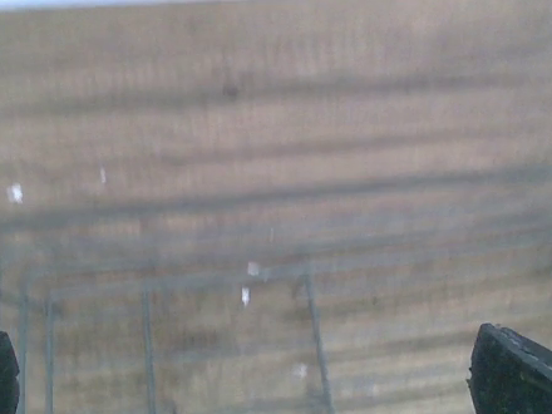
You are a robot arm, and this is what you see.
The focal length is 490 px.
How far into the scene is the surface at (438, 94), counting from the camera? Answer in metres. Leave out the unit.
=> 0.408
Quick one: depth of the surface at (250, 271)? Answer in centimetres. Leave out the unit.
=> 35.1
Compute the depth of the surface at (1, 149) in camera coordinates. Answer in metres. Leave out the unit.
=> 0.350
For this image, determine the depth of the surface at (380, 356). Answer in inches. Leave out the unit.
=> 13.7
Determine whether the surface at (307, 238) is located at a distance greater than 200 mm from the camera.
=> yes
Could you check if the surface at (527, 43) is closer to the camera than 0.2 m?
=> no
